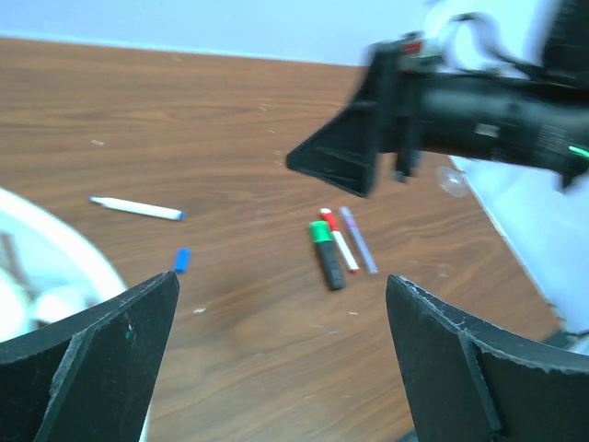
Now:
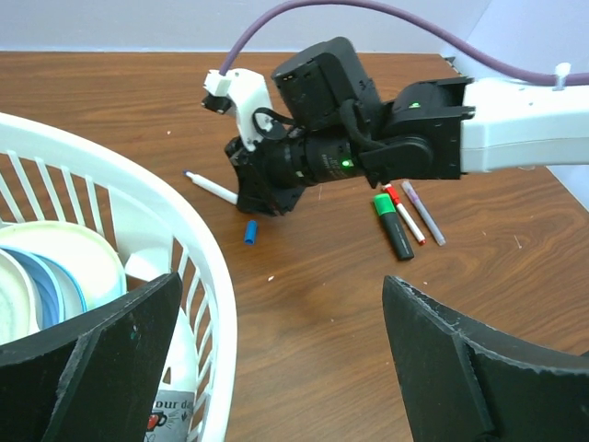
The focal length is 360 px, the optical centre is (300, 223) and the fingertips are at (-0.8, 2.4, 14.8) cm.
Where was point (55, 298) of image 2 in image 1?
out of view
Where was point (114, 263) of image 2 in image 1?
[20, 303]
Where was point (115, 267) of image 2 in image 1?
[21, 307]
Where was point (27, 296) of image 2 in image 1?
out of view
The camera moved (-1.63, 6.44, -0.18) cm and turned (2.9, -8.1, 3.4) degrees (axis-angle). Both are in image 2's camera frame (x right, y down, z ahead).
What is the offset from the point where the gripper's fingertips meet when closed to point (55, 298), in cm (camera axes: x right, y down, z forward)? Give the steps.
Match in image 1: out of view, so can't triangulate
Depth ~ 28.3 cm
Right of the camera ~ -19.5 cm
Down from the camera ~ 6.0 cm
Offset = (right, down, depth) - fingertips = (-19.5, 6.0, 28.3) - (-0.8, 2.4, 14.8) = (-18.7, 3.6, 13.5) cm
Between the fingers? no
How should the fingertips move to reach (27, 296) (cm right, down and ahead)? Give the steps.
Match in image 1: out of view, so can't triangulate
Depth ~ 27.8 cm
Right of the camera ~ -21.4 cm
Down from the camera ~ 5.6 cm
Offset = (right, down, depth) - fingertips = (-21.4, 5.6, 27.8) - (-0.8, 2.4, 14.8) = (-20.6, 3.2, 13.0) cm
Between the fingers? no
